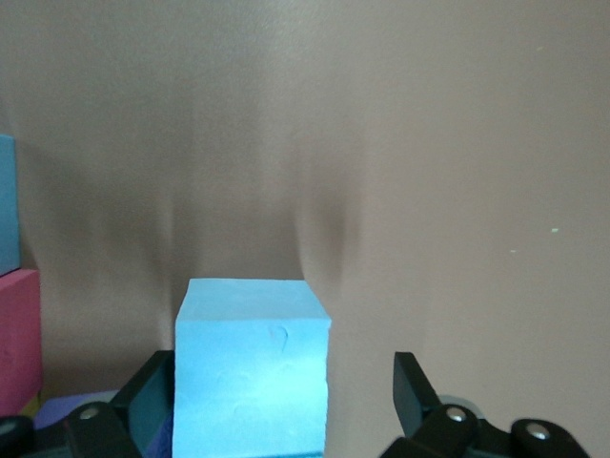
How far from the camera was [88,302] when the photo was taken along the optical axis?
17.9cm

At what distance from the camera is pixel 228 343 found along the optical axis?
13.3 cm

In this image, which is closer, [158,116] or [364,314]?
[158,116]

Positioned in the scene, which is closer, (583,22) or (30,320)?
(30,320)

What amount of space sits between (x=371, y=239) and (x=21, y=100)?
179 millimetres

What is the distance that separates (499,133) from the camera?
0.711ft

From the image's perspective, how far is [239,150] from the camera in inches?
7.28

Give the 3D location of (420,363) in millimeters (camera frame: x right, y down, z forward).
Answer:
(70, 80, 227)

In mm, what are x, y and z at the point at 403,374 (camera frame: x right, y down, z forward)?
(35, 52, 135)

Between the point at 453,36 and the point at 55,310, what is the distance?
25.0cm

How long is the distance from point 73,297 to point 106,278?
0.017m

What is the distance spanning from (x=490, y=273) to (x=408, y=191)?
0.078m

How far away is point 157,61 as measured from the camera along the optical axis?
0.171 metres

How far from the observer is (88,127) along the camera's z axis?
0.169 meters

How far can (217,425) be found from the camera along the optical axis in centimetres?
13.6

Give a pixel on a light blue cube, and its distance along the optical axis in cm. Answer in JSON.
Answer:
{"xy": [253, 323], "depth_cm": 13.4}

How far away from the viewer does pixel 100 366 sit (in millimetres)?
185
